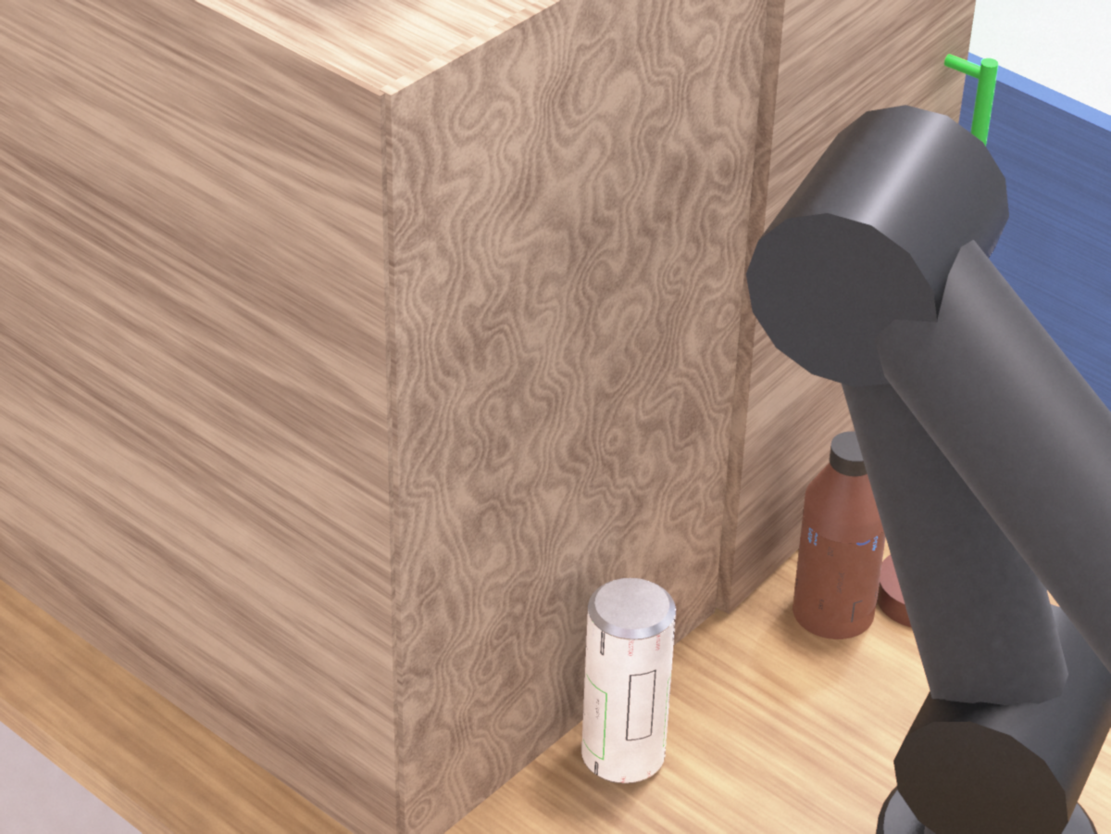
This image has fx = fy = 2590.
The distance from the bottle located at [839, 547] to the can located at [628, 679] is 0.20 m.
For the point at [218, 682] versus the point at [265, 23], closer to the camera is the point at [265, 23].
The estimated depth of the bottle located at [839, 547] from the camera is 1.68 m.
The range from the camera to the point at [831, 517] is 1.67 m.
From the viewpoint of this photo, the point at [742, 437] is 1.65 m away.
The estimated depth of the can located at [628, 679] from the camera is 1.57 m.
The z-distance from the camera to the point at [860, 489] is 1.67 m.
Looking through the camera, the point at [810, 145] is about 1.55 m away.
